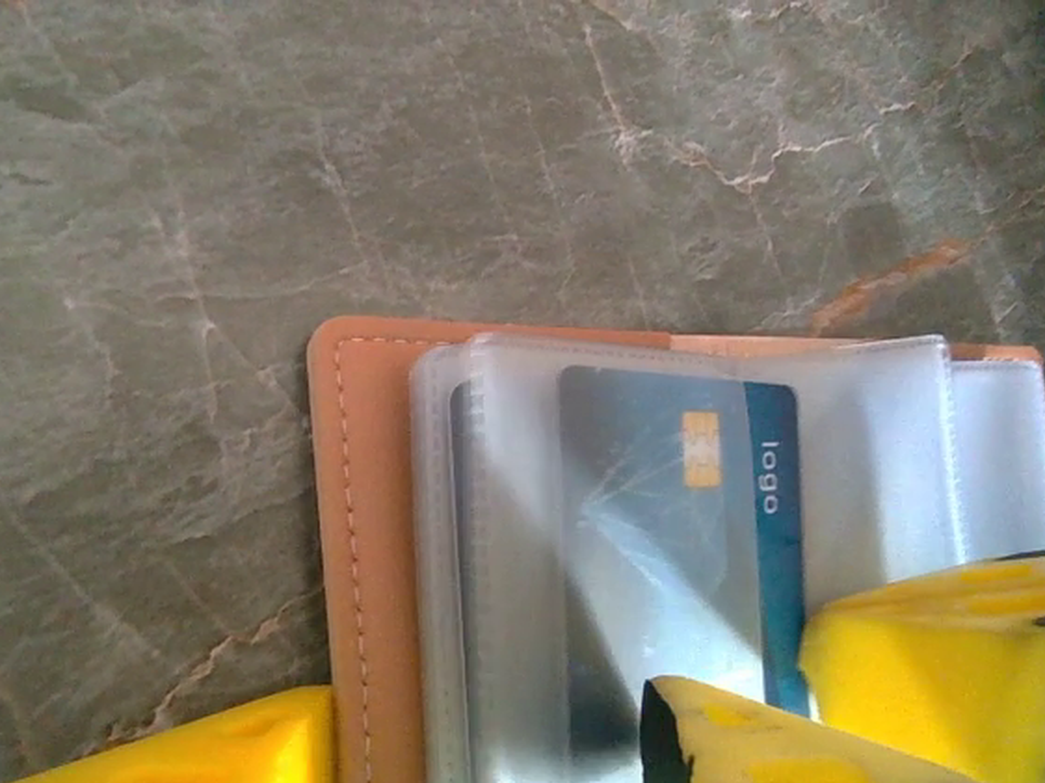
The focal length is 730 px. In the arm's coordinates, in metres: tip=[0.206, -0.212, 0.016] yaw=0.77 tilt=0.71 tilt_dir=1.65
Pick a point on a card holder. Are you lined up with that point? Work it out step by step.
Card holder: at (361, 558)
Where the gripper would land if it went straight down: (500, 718)
Error right in the image ~ -0.016 m
Error up in the image ~ 0.021 m
Image right, in the arm's axes = (cos(yaw), sin(yaw)) = (cos(0.77), sin(0.77)) = (0.718, 0.696)
Image up, in the arm's axes = (-sin(yaw), cos(yaw)) = (-0.696, 0.718)
Move = error right * image right + error up * image up = -0.016 * (0.718, 0.696) + 0.021 * (-0.696, 0.718) = (-0.026, 0.004) m
Target = tip + move = (0.206, -0.212) + (-0.026, 0.004) = (0.180, -0.208) m
Distance to move = sqrt((-0.026)**2 + 0.004**2) = 0.026 m
Lined up (within 0.02 m)? 0.026 >= 0.02, so no
